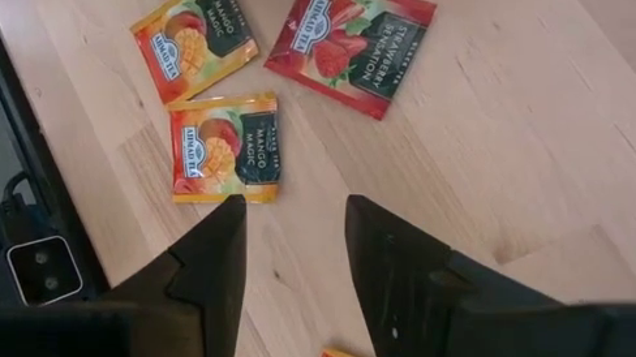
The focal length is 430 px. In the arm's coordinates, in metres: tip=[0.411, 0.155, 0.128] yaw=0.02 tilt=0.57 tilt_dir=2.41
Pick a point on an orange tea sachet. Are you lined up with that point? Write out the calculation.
Orange tea sachet: pixel (223, 128)
Where the gripper would land: (390, 182)
Offset right in the image ≈ -0.098 m
Offset up in the image ≈ 0.031 m
Image right, in the arm's axes = (cos(yaw), sin(yaw)) = (cos(0.02), sin(0.02)) = (1.000, 0.020)
Image up, in the arm's axes = (-sin(yaw), cos(yaw)) = (-0.020, 1.000)
Move = offset right × image right + offset up × image up = -0.098 × (1.000, 0.020) + 0.031 × (-0.020, 1.000) = (-0.099, 0.029) m
Target = tip + move = (0.411, 0.155) + (-0.099, 0.029) = (0.312, 0.184) m
Length of the move = √((-0.099)² + 0.029²) = 0.103 m
Lined up (within 0.02 m)? 0.103 ≥ 0.02, so no
